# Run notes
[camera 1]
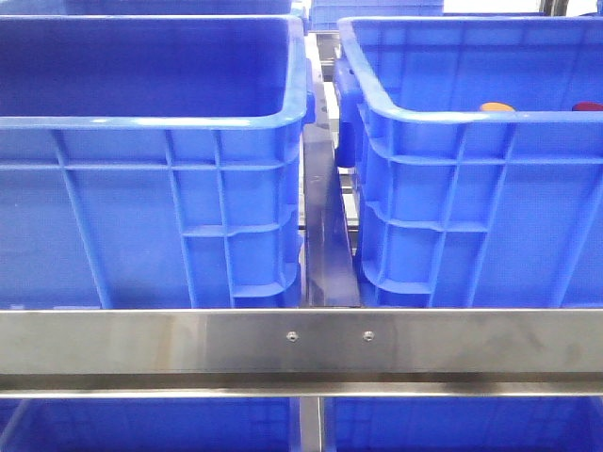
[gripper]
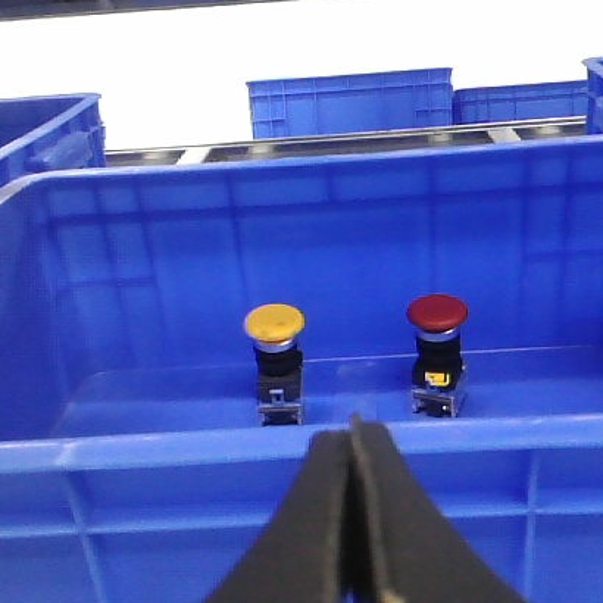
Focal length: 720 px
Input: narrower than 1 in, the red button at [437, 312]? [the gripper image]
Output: no
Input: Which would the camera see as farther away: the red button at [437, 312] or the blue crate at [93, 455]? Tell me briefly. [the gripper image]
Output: The red button is farther.
